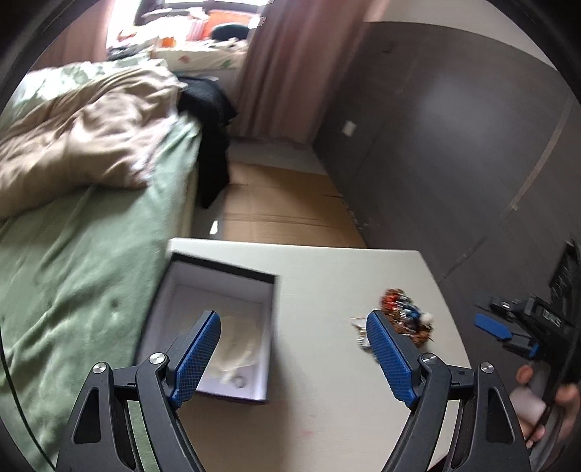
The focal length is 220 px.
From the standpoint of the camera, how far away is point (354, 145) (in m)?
1.138

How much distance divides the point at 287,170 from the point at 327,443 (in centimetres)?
135.5

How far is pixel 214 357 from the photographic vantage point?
187 mm

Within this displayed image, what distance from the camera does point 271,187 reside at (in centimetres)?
115.7

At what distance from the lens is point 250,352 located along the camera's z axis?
0.649ft

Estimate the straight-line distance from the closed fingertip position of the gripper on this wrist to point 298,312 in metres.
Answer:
0.126

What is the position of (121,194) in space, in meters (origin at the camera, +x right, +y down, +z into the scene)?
(-0.268, -0.091, 0.268)

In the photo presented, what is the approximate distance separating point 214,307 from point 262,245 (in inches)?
4.34

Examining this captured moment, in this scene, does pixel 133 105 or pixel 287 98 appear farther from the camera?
pixel 287 98

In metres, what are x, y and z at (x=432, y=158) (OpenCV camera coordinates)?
(0.535, -0.359, 0.673)

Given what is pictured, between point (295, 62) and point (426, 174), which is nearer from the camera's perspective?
point (426, 174)

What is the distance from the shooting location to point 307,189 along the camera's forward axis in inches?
48.94

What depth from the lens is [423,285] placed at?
0.342 meters

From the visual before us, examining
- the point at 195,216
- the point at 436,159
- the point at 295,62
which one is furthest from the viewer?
the point at 295,62

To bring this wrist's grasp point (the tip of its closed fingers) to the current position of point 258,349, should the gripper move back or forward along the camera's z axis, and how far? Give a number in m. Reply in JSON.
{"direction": "forward", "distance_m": 0.063}

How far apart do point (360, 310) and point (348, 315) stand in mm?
22

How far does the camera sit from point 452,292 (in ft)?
1.995

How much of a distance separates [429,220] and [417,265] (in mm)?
464

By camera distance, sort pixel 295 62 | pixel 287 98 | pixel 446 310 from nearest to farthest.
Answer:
pixel 446 310 < pixel 295 62 < pixel 287 98

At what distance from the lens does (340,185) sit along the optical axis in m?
1.294

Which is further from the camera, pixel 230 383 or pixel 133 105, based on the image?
pixel 133 105

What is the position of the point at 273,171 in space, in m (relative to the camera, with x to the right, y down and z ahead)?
(-0.112, -0.483, 1.268)

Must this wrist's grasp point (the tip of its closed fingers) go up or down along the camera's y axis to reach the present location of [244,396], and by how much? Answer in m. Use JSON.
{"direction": "down", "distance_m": 0.096}

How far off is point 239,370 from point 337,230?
3.155 feet

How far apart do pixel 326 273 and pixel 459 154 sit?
0.697 meters

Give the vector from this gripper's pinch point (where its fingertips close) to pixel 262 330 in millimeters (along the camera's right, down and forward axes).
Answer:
(-28, 40, 74)

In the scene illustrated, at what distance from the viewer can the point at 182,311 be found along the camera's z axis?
0.204m
